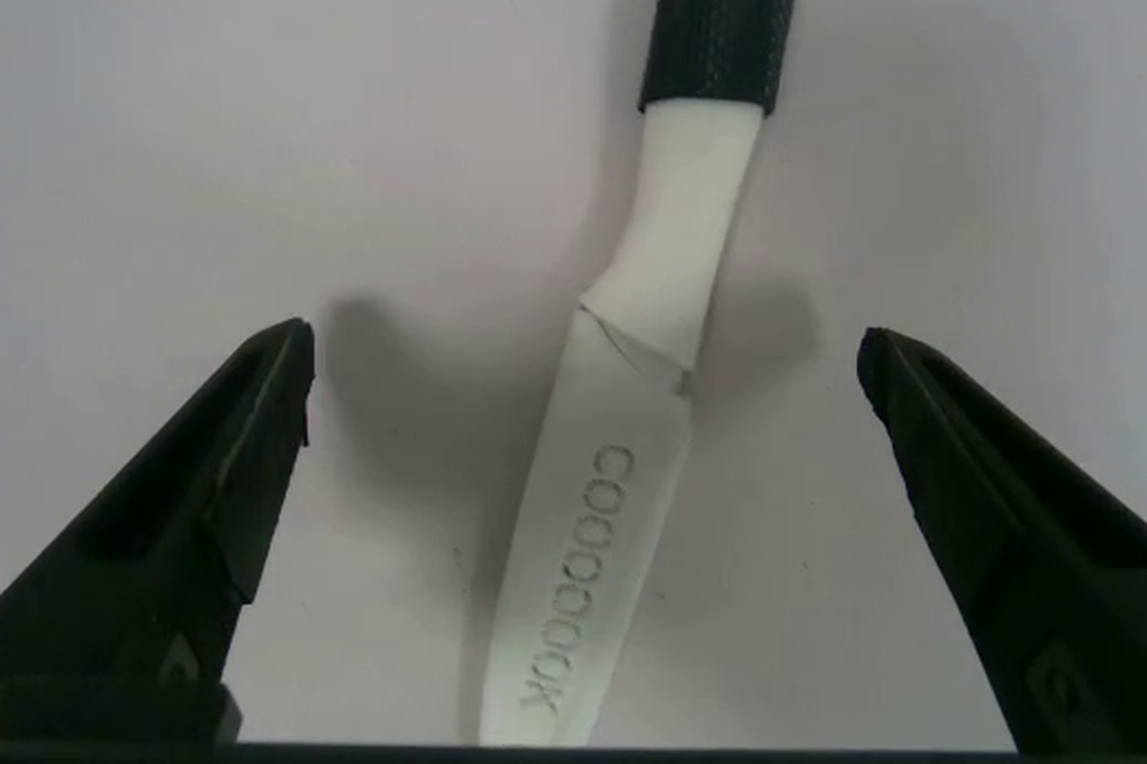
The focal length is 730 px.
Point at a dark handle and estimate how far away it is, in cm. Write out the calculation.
Location: (725, 3)
Edge pixels: (653, 27), (782, 49)
Size in pixels = √((782 - 653)² + (49 - 27)²) = 131 px
Physical size ≈ 2.4 cm
Distance from the camera = focal length × physical size / size in pixels = 730 × 2.4 / 131 = 13.4 cm
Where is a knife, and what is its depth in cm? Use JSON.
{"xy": [645, 428], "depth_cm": 14.9}
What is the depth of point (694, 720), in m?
0.176
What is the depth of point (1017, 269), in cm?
13.7
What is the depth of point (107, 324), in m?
0.163
